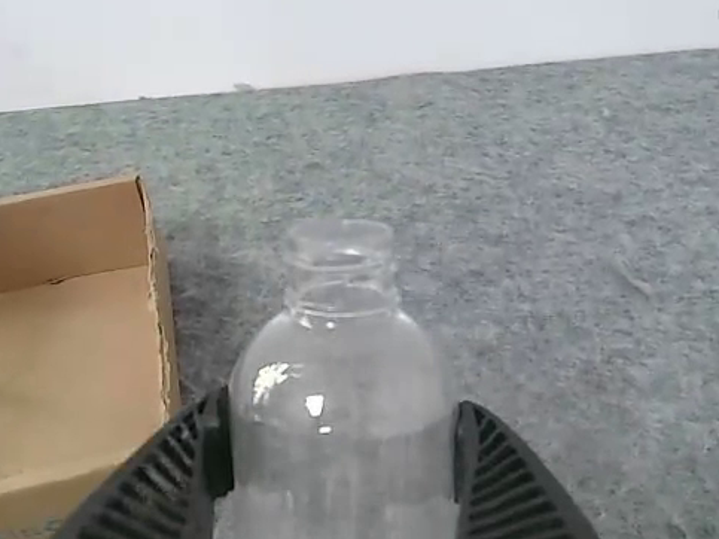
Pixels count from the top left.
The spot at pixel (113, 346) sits 0.308m from the camera.
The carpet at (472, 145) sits 0.412m from the camera.
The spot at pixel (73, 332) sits 0.315m from the camera.
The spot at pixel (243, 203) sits 0.380m from the camera.
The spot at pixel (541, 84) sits 0.460m from the camera.
